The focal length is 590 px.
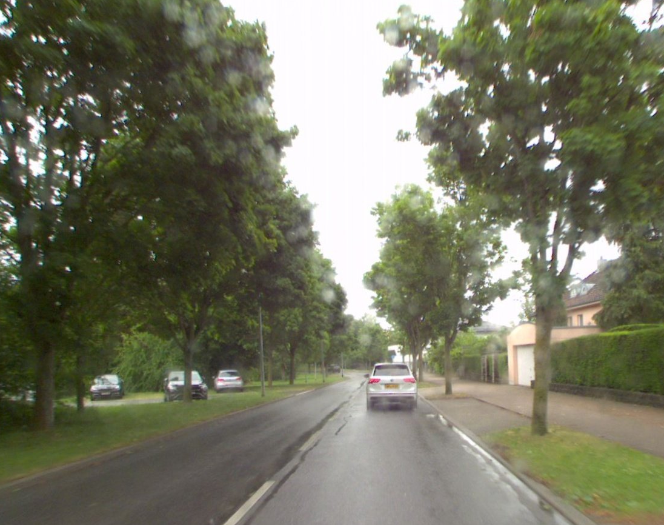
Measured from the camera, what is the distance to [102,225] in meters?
11.9

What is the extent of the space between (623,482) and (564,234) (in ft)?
18.3

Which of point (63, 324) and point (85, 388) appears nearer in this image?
point (63, 324)

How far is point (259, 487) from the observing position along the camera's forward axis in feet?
23.3

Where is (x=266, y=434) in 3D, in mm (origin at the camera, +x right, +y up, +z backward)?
(-1437, -3821, -12910)

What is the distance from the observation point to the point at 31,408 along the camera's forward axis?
15712 millimetres

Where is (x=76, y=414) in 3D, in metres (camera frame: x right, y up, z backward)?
(-7.67, -4.56, -17.84)

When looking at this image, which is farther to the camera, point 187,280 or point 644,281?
point 644,281

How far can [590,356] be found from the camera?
20.1 meters

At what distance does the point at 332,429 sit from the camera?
44.6ft

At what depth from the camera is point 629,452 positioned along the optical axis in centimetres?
795

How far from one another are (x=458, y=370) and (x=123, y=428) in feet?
153

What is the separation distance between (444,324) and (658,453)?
17.6m

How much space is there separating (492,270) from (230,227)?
14.9 m

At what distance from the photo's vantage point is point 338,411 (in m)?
19.3

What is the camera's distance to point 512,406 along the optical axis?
17446 mm

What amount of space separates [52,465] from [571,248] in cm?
948

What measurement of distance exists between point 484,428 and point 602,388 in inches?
323

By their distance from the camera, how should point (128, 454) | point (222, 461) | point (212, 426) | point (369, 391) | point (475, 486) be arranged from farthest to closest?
point (369, 391) → point (212, 426) → point (128, 454) → point (222, 461) → point (475, 486)

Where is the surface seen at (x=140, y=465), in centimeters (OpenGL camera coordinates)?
(-304, -319, -923)

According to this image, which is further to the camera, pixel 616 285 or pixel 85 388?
pixel 616 285

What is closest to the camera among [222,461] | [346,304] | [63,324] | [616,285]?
[222,461]

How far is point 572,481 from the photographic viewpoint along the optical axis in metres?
6.49
